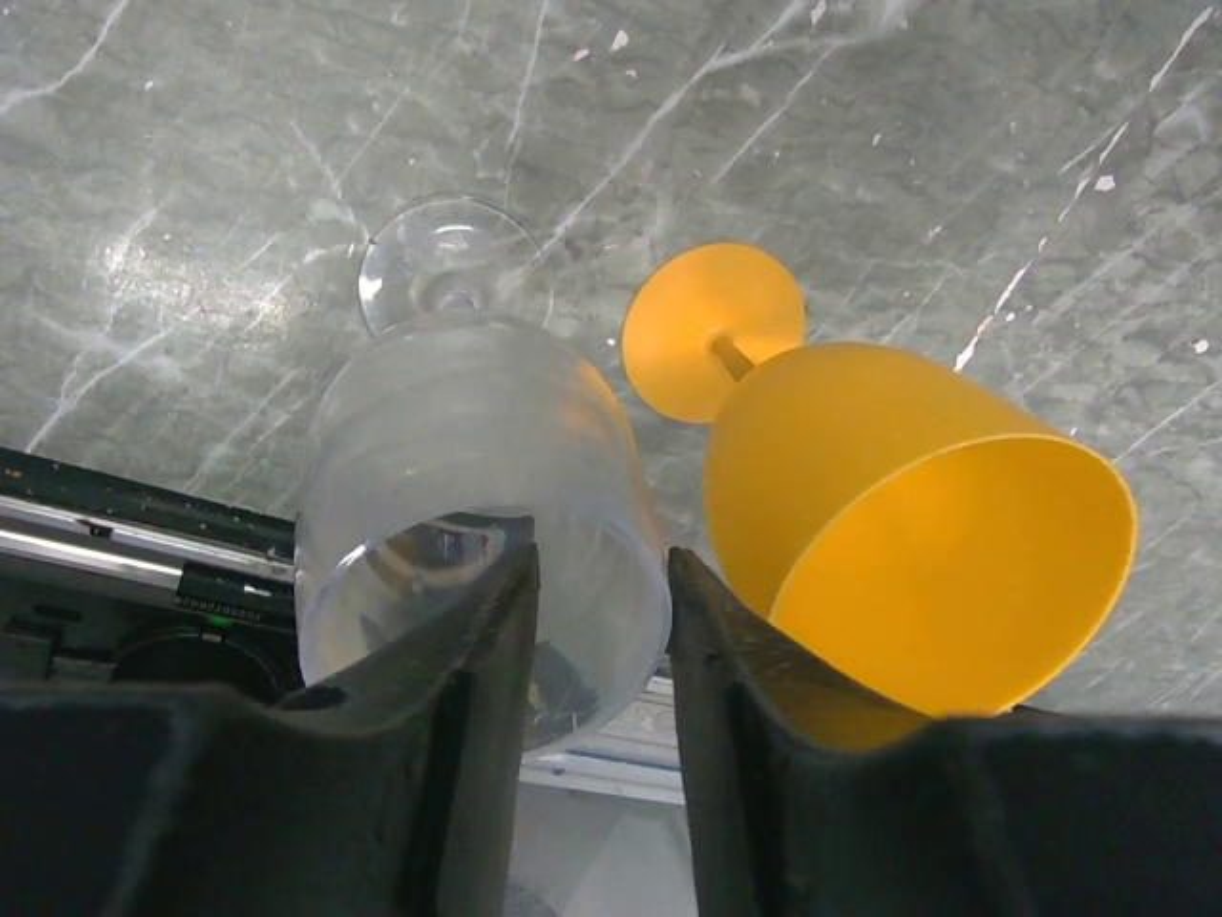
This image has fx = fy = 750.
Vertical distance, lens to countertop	0.27m
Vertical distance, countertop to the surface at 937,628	0.14m
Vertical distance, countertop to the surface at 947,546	0.13m
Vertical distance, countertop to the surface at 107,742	0.24m
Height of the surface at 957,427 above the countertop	0.16m
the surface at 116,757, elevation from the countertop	0.24m
